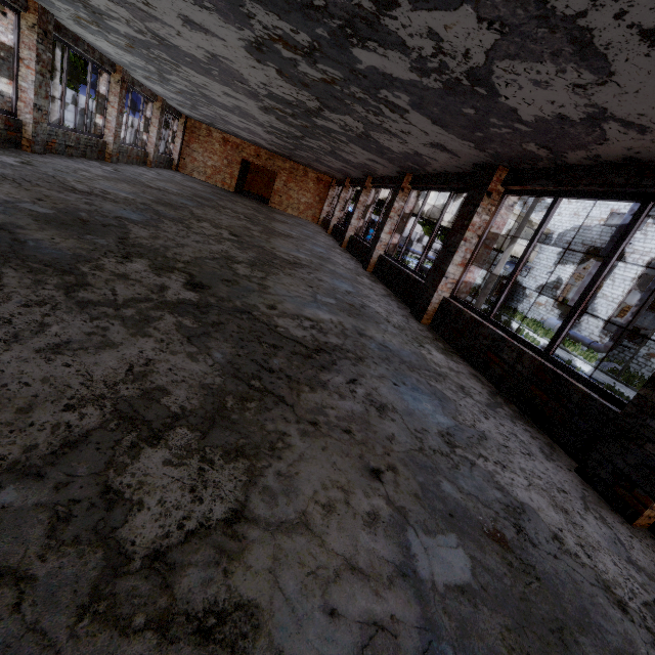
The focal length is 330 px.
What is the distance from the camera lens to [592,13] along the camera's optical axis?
2.13 metres

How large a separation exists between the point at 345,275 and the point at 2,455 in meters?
7.78

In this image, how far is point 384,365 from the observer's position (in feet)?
13.4

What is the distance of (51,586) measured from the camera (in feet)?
3.77

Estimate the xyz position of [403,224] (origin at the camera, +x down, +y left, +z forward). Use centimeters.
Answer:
(-331, -245, 1052)

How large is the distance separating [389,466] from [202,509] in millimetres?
1330

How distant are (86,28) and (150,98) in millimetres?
7977

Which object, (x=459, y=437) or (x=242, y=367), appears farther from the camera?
(x=459, y=437)

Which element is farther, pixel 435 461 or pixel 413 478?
pixel 435 461

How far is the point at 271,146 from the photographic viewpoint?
18078 millimetres

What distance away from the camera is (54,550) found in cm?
125

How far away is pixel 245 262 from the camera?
6199mm

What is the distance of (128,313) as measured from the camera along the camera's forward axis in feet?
9.83

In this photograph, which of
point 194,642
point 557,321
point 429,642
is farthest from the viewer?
point 557,321

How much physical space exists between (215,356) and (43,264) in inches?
81.9

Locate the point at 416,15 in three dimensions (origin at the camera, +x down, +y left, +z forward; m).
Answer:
(-2.68, -0.76, 2.82)

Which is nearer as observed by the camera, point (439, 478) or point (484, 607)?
point (484, 607)

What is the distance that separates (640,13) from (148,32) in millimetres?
7783

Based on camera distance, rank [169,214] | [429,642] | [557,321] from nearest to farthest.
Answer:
[429,642] < [169,214] < [557,321]

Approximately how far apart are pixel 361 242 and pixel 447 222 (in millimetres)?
17089

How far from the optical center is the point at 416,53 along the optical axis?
340 centimetres

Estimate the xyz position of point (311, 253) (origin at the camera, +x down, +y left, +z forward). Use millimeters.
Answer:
(-2308, 493, 10188)

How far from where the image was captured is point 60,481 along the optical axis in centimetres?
148
